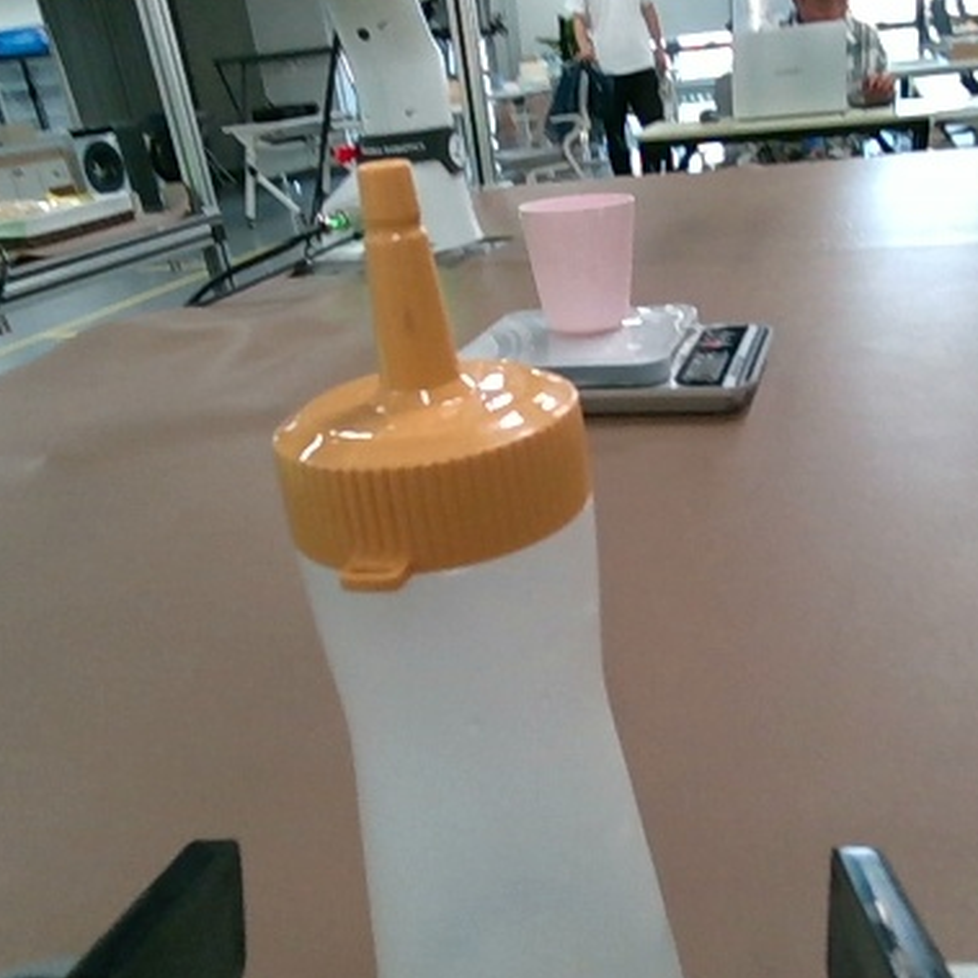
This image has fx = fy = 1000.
Query: How far sideways must you move the gripper to be aligned with the bottle at (434, 473)? Answer in cm. Use signs: + is right.
Result: -1.6
Query: Which vertical way does the arm shift, in its camera's picture, to aim straight at the bottle at (434, 473)?
Result: up
Query: How far into the scene is the bottle at (434, 473), counting from the camera? Answer in cm.
Result: 15.1
